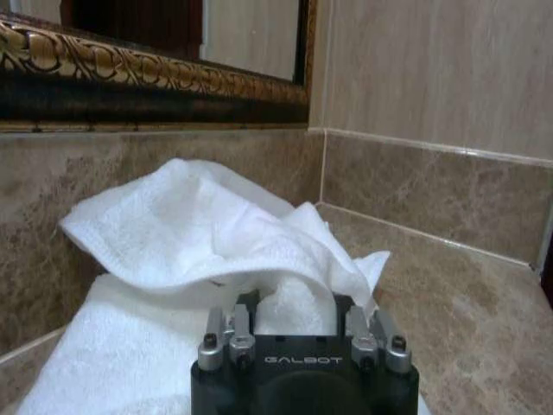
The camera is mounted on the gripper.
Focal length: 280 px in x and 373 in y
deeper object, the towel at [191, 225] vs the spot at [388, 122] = the spot at [388, 122]
